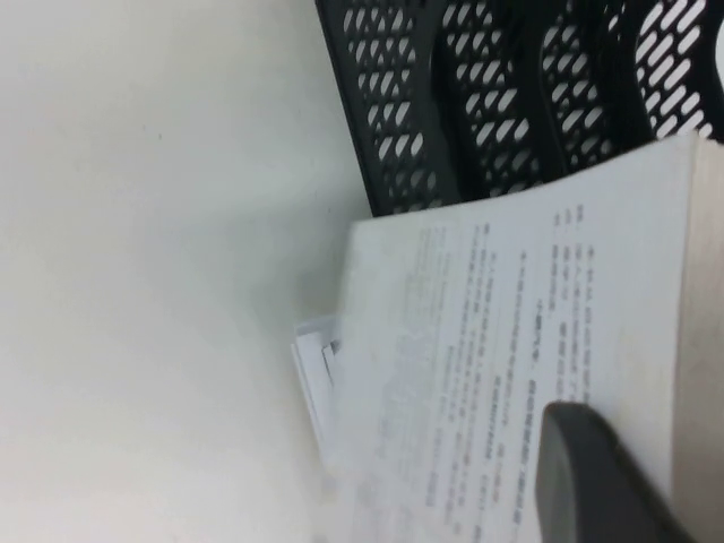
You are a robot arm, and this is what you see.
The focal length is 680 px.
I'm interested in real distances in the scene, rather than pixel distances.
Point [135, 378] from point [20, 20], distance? Estimated: 23 cm.
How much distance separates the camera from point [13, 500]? Roughly 36 cm.
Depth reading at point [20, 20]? 42 cm or so.
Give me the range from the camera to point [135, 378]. 40 cm from the camera.
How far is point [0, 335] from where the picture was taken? Looks like 38 cm.
